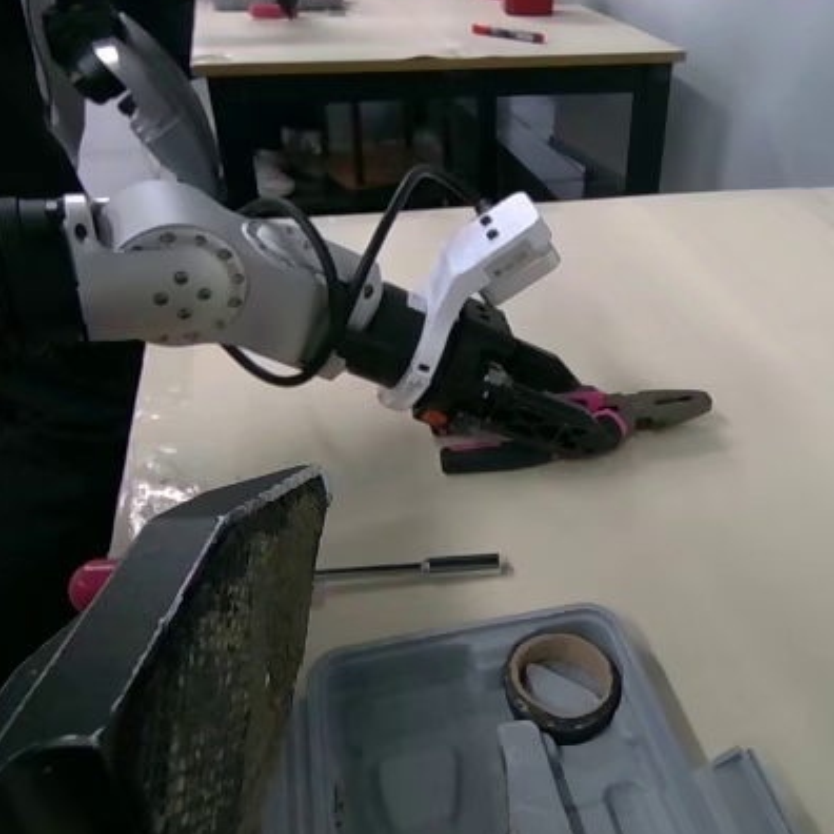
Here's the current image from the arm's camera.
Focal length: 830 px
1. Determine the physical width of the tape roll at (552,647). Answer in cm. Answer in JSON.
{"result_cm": 4.3}
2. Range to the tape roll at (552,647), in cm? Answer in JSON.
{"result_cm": 31.3}
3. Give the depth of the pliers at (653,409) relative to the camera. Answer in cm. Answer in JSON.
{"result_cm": 43.7}
